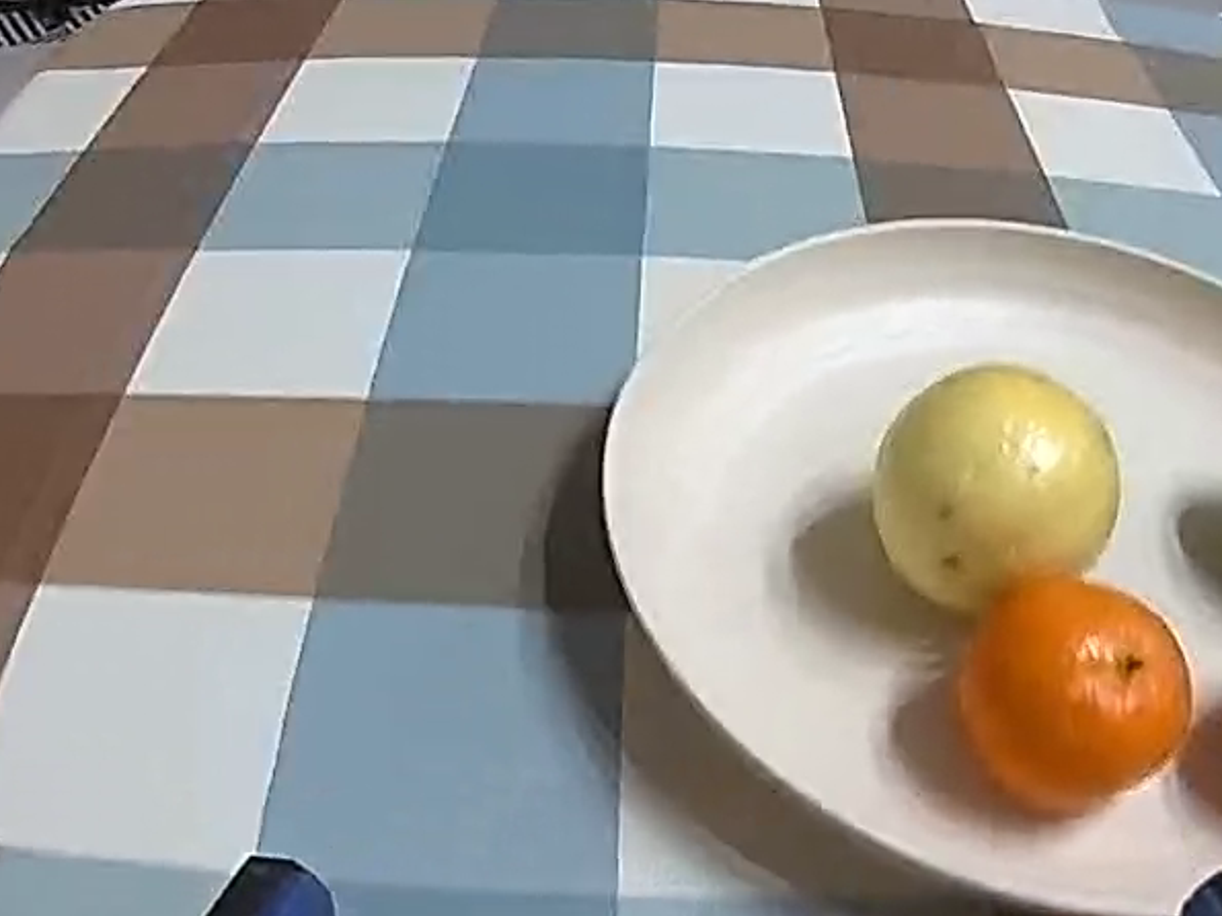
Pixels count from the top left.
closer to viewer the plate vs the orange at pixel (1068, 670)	The orange
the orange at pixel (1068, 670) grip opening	4.1 centimeters
